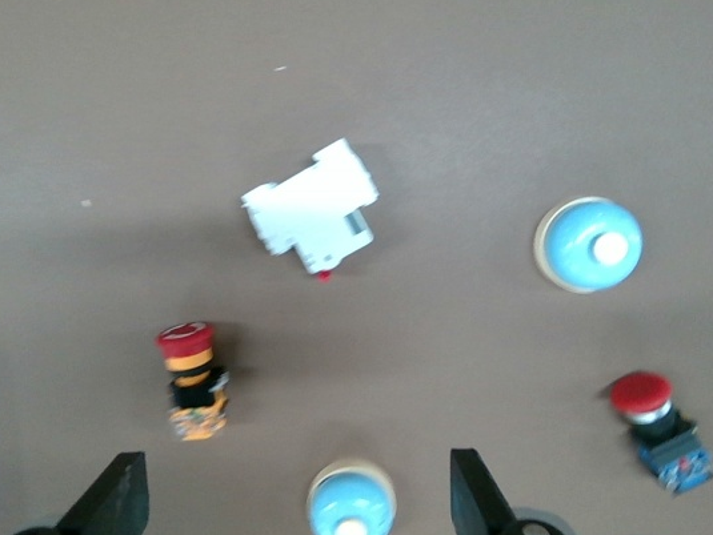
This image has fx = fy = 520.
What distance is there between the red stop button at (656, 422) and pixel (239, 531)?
31.1 cm
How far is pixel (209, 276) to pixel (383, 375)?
14.4 cm
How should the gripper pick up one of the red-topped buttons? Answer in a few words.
Grip its sides, don't press the top
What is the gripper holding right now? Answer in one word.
Nothing
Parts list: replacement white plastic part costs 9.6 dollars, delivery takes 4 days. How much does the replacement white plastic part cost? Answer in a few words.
9.6 dollars
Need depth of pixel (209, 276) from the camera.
36.5 cm
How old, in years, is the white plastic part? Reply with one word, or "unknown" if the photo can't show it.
Unknown
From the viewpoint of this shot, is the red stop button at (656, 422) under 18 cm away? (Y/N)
N
